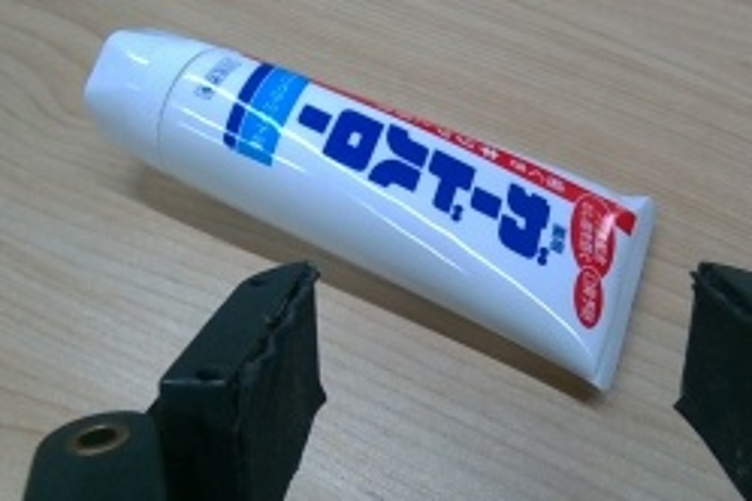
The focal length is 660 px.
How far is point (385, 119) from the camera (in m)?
0.170
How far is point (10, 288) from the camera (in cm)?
17.6
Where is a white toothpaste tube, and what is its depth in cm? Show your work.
Pixel: (505, 239)
Endpoints: (111, 39), (633, 298)
Size in the image = √((633 - 111)² + (298 - 39)²) = 583 px
Physical size ≈ 15.3 cm
Depth = focal length × physical size / size in the image = 660 × 15.3 / 583 = 17.3 cm
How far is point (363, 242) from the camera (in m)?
0.163
